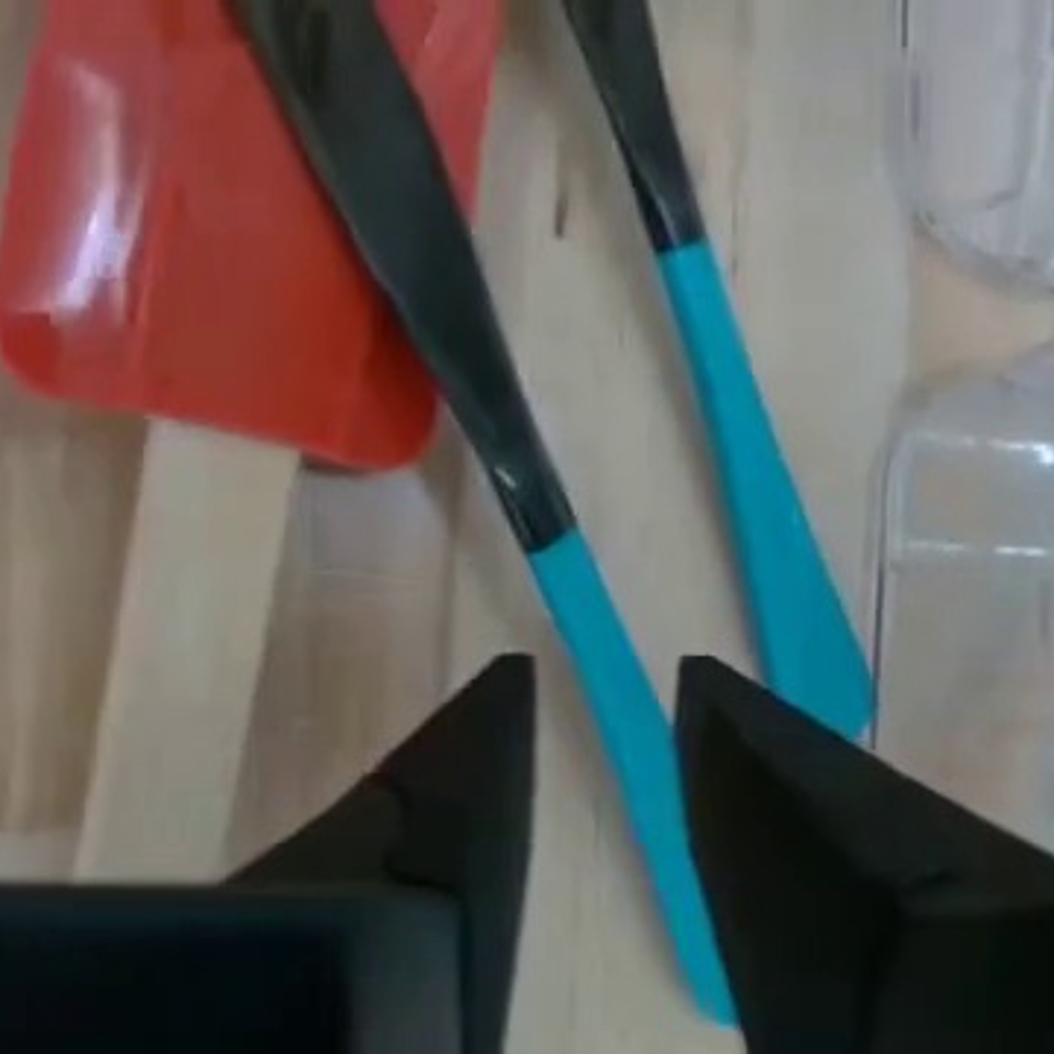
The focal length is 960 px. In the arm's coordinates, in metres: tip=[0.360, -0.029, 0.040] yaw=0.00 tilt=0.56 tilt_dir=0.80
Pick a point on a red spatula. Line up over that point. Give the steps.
Red spatula: pixel (212, 250)
Spot straight below the gripper: (452, 651)
Offset right in the image ≈ -0.041 m
Offset up in the image ≈ 0.056 m
Image right, in the arm's axes = (cos(yaw), sin(yaw)) = (cos(0.00), sin(0.00)) = (1.000, 0.000)
Image up, in the arm's axes = (-sin(yaw), cos(yaw)) = (0.000, 1.000)
Move = offset right × image right + offset up × image up = -0.041 × (1.000, 0.000) + 0.056 × (0.000, 1.000) = (-0.041, 0.056) m
Target = tip + move = (0.360, -0.029) + (-0.041, 0.056) = (0.319, 0.027) m
Length of the move = √((-0.041)² + 0.056²) = 0.069 m
Lined up before the move (within 0.02 m)? 0.069 ≥ 0.02, so no
